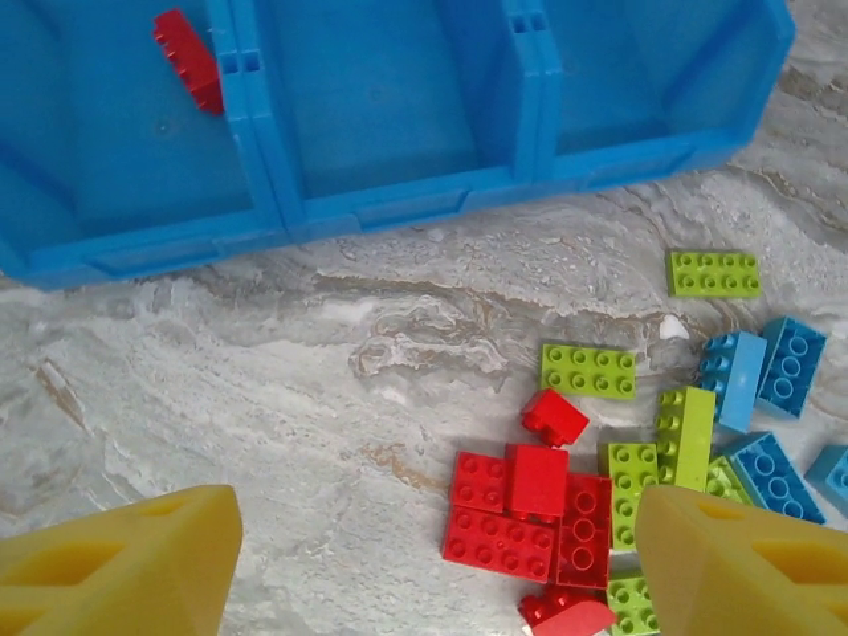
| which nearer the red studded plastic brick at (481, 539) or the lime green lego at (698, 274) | red studded plastic brick |
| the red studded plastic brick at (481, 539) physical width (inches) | 1.2 |
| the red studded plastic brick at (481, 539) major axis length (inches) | 2.5 |
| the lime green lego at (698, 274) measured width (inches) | 1.2 |
